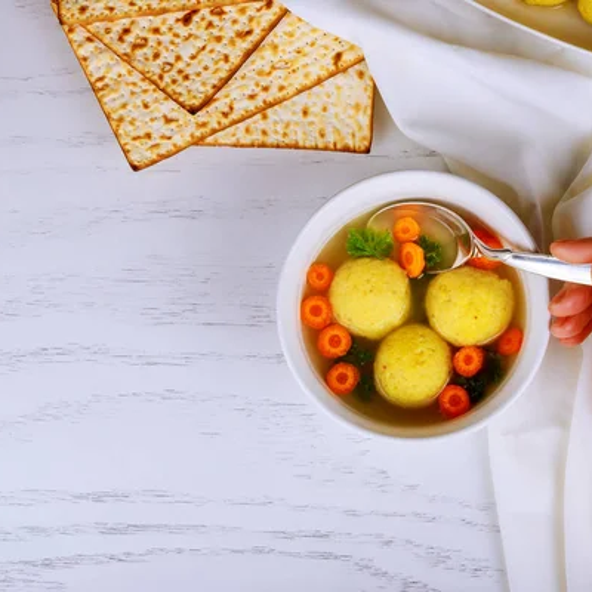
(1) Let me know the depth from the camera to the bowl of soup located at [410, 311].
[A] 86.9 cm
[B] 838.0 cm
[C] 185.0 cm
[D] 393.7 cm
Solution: A
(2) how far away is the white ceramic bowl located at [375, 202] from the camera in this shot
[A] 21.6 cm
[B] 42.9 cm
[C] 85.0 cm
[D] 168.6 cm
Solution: C
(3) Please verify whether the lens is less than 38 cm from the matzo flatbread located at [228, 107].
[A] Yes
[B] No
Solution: B
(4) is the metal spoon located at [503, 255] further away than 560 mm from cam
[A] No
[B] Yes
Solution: B
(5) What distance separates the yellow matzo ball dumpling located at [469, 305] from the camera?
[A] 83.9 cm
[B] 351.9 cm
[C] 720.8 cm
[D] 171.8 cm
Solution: A
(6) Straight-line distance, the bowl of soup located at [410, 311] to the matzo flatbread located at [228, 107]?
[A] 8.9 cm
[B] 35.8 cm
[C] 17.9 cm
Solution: C
